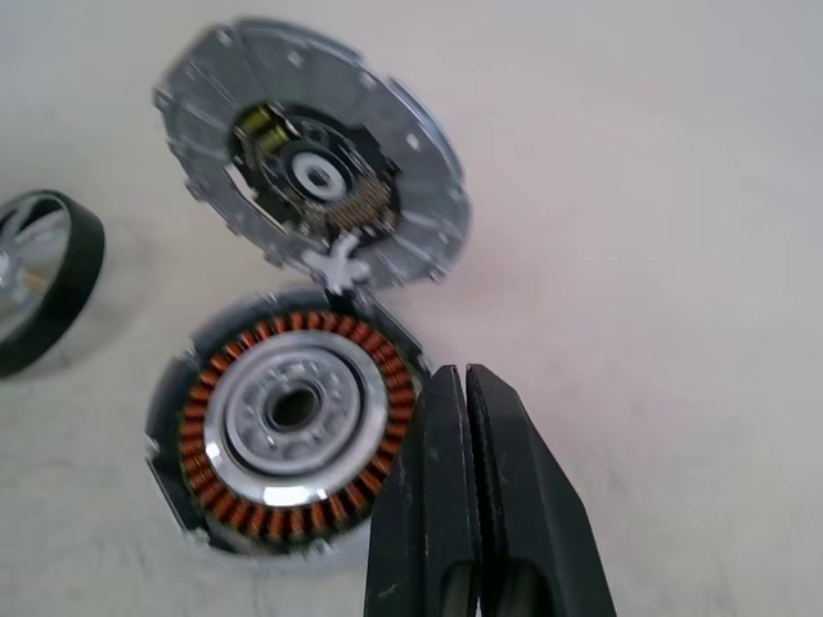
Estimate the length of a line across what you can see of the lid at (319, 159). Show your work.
True span ≈ 8.4 cm
Opposite edges: (187, 52), (450, 267)
Apparent span = √((450 - 187)² + (267 - 52)²) = 340 px
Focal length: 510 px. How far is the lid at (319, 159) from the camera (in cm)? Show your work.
Distance = focal length · true span / apparent span = 510 · 8.4 / 340 = 12.6 cm
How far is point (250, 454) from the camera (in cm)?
14.8
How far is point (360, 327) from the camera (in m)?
0.174
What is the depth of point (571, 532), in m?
0.062
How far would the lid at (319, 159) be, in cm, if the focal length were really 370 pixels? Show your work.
Distance = focal length · true span / apparent span = 370 · 8.4 / 340 = 9.1 cm
